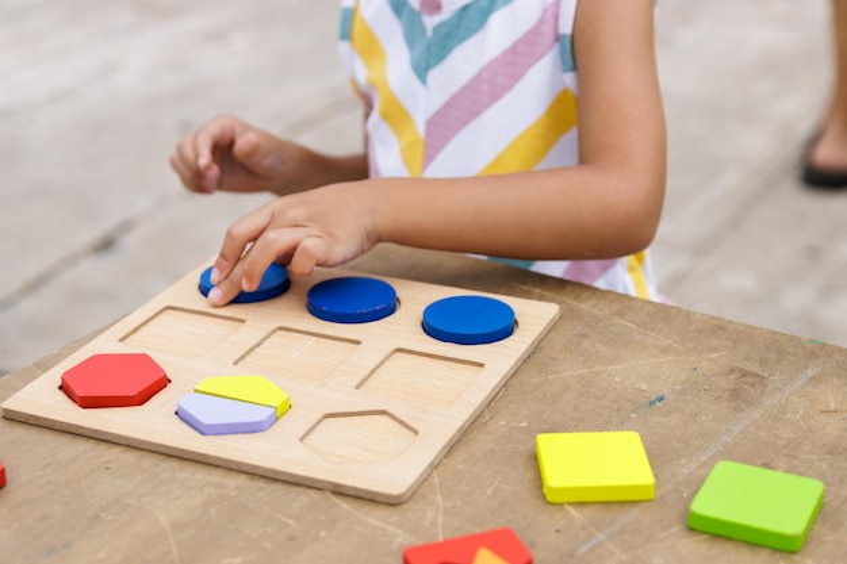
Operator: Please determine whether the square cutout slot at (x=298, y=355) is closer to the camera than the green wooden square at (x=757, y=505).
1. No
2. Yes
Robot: 1
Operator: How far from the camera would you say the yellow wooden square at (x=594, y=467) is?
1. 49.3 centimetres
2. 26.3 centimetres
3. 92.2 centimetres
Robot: 3
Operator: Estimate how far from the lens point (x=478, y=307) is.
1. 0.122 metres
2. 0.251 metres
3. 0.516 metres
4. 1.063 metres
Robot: 4
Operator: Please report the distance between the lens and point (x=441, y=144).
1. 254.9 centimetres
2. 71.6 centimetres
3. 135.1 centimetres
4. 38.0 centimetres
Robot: 3
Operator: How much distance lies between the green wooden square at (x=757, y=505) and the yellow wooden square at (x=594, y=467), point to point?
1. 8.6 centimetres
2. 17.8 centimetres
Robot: 1
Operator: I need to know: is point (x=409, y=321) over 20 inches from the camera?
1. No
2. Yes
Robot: 2
